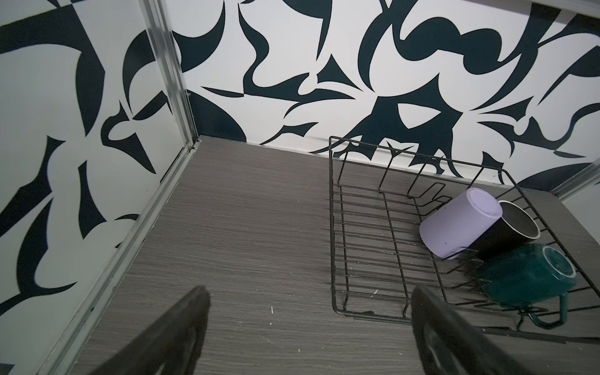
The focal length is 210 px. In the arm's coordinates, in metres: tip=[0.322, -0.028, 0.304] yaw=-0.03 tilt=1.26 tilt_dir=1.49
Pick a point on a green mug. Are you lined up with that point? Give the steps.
Green mug: at (530, 275)
Spot straight below the gripper: (273, 368)
Error right in the picture: about 0.391 m
Error up in the picture: about 0.102 m
Picture right, in the arm's axes = (cos(yaw), sin(yaw)) = (cos(-0.03), sin(-0.03)) = (1.000, -0.030)
Picture up, in the arm's axes = (-sin(yaw), cos(yaw)) = (0.030, 1.000)
Move = error right * picture right + error up * picture up = 0.391 * (1.000, -0.030) + 0.102 * (0.030, 1.000) = (0.394, 0.090) m
New position = tip + move = (0.322, -0.028) + (0.394, 0.090) = (0.716, 0.062) m
Length of the move = sqrt(0.394^2 + 0.090^2) = 0.404 m
Lined up (within 0.02 m)? 0.404 >= 0.02, so no
